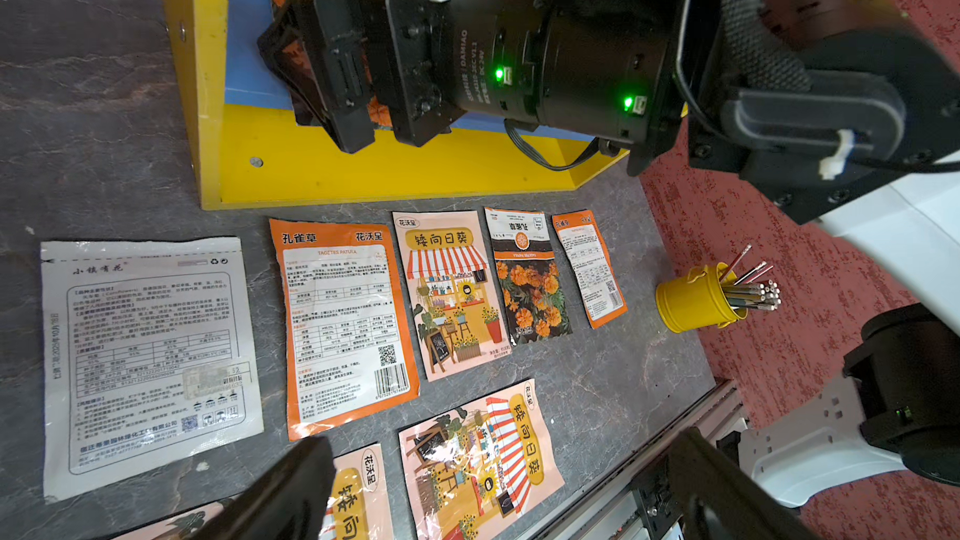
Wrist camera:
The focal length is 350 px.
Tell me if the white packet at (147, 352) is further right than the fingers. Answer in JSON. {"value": false}
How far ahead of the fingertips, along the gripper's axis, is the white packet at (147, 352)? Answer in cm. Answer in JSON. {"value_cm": 12.2}
